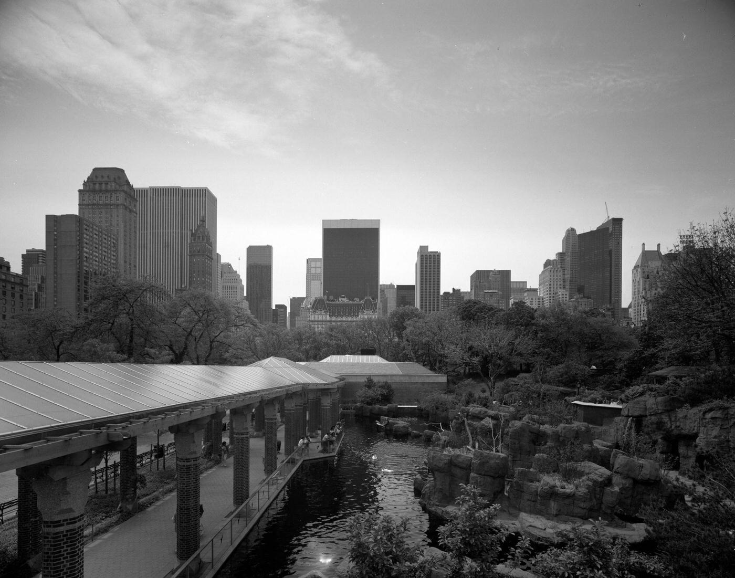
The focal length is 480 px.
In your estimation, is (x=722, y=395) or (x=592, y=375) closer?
(x=722, y=395)

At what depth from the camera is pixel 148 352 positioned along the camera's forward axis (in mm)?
35625

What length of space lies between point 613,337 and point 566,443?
33.7m

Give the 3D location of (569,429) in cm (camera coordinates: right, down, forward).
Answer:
(887, 618, 2128)

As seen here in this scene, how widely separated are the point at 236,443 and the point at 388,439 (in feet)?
53.0

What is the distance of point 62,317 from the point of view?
33406 millimetres

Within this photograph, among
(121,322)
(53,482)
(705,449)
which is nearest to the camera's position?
(53,482)

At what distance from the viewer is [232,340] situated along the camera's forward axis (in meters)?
42.7

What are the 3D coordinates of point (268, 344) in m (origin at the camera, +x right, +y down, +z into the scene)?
(-10.66, 6.00, 52.19)

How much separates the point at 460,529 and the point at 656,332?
28.6 meters

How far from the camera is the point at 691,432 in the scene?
21031mm

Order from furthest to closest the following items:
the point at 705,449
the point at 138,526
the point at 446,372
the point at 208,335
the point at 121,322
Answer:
the point at 446,372, the point at 208,335, the point at 121,322, the point at 705,449, the point at 138,526

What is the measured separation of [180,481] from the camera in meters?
13.0

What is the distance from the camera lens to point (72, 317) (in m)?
34.6

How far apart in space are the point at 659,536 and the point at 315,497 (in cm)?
1228

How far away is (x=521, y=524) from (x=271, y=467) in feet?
35.1

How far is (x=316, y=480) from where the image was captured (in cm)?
2175

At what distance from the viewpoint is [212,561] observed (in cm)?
1274

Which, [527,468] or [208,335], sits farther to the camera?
[208,335]

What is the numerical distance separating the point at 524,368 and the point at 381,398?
1969 centimetres

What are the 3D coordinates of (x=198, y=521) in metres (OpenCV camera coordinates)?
(-4.56, 6.26, 13.03)

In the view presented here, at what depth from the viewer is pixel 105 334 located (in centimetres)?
3306

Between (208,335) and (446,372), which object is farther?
(446,372)
